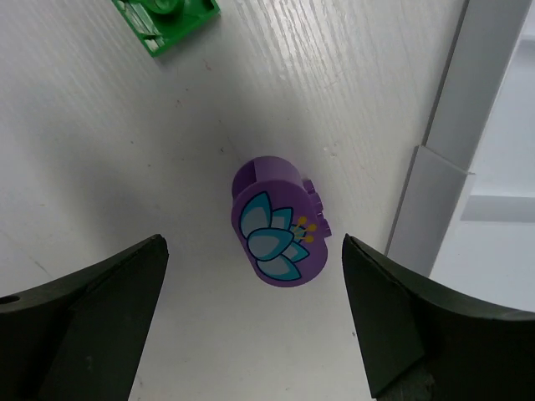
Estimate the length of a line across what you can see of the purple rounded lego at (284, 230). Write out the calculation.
True size ≈ 7.4 cm
Endpoints: (251, 160), (309, 280)
Apparent size = √((309 − 251)² + (280 − 160)²) = 133 px
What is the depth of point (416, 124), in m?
0.194
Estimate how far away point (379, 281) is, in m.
0.101
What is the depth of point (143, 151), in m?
0.191
